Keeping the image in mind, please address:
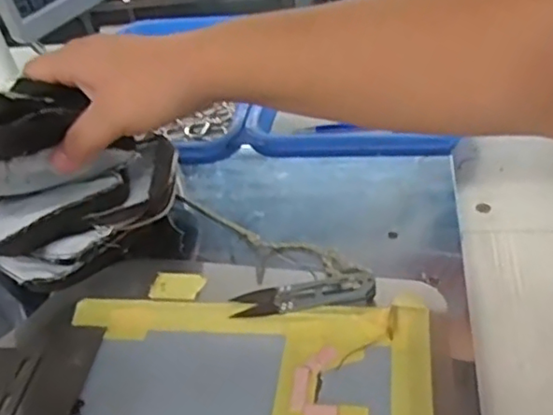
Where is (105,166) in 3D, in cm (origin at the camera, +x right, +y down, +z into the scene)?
(-14.0, -3.3, 50.6)

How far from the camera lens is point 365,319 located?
41.6 cm

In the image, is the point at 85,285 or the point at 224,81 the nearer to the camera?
the point at 224,81

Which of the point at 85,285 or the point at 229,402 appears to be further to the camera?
the point at 85,285

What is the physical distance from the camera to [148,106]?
16.50 inches

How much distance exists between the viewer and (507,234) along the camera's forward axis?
0.484 metres

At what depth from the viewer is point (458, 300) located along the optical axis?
424 millimetres

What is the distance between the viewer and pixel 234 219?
51.4 centimetres

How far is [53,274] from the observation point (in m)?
0.476

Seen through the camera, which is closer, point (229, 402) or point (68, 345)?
point (229, 402)

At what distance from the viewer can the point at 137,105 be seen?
1.375ft

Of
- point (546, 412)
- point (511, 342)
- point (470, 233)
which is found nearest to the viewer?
point (546, 412)

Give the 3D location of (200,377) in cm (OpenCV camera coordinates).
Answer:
(-4.9, 11.0, 39.9)

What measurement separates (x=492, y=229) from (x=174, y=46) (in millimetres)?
284

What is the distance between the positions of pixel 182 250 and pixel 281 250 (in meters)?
0.094

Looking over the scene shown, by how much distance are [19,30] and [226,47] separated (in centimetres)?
30.8

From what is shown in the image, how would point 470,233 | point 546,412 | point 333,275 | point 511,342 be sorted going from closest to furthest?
point 546,412 < point 511,342 < point 333,275 < point 470,233

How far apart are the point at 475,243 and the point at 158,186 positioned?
25.5 cm

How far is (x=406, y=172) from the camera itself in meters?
0.528

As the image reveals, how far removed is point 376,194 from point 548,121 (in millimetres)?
174

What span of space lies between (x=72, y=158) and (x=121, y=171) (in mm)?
81

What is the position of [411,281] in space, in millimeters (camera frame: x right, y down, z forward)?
(96, 53, 435)

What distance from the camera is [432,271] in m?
0.443
